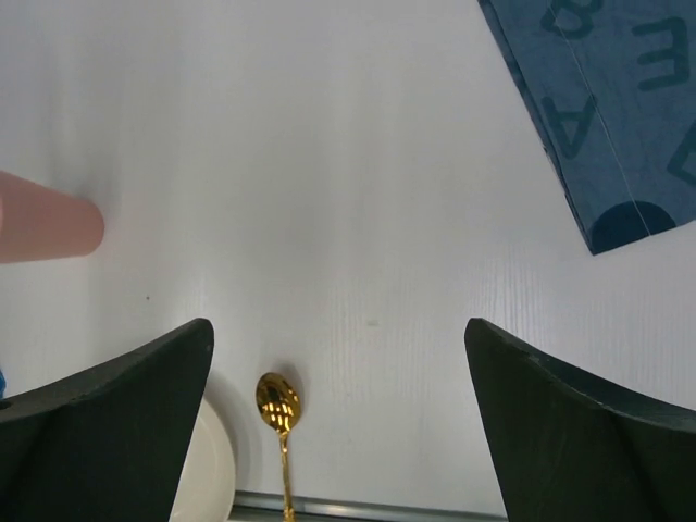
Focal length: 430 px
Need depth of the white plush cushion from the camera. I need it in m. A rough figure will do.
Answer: no white plush cushion visible
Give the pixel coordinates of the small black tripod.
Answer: not found
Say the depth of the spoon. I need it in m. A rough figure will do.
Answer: 0.40 m
